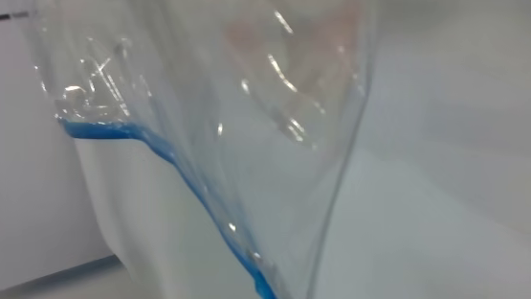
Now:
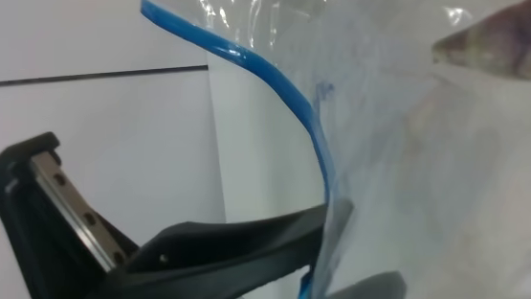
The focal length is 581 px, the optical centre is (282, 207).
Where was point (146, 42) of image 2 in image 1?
out of view
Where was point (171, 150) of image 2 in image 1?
[8, 106]
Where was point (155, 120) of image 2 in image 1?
out of view
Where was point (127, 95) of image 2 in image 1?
out of view
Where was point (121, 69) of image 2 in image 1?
out of view
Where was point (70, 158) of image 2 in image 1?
out of view
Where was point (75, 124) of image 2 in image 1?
out of view
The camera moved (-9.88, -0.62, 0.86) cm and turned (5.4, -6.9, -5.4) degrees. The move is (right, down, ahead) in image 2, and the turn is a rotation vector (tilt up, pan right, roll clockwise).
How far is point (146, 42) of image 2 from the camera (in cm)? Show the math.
In image 1: out of view, so can't triangulate
Depth by eye ~ 74.6 cm
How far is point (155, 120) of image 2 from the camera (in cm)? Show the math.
In image 1: out of view, so can't triangulate
Depth by eye ~ 78.9 cm
